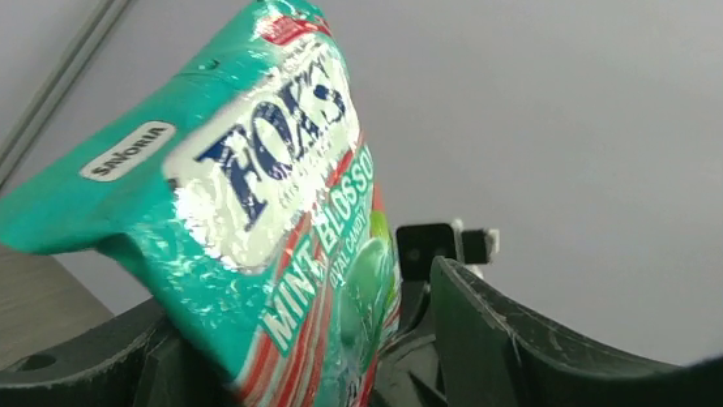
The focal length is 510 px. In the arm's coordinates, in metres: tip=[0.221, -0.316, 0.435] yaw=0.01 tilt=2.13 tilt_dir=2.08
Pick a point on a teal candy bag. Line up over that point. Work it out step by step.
Teal candy bag: pixel (229, 191)
Going straight down, the gripper lands at: (335, 269)
Error right in the picture ≈ -0.035 m
Error up in the picture ≈ -0.029 m (measured in the arm's xy plane; from this camera angle, the point appears above the landing spot)
Picture right, in the arm's axes = (cos(yaw), sin(yaw)) = (cos(0.01), sin(0.01)) = (1.000, 0.010)
Picture up, in the arm's axes = (-sin(yaw), cos(yaw)) = (-0.010, 1.000)
Move = error right * picture right + error up * picture up = -0.035 * (1.000, 0.010) + (-0.029) * (-0.010, 1.000) = (-0.035, -0.029) m
Goal = tip + move = (0.221, -0.316) + (-0.035, -0.029) = (0.186, -0.345) m
Distance to move = sqrt((-0.035)^2 + (-0.029)^2) = 0.045 m
Lined up before the move (within 0.02 m)? 0.045 >= 0.02, so no
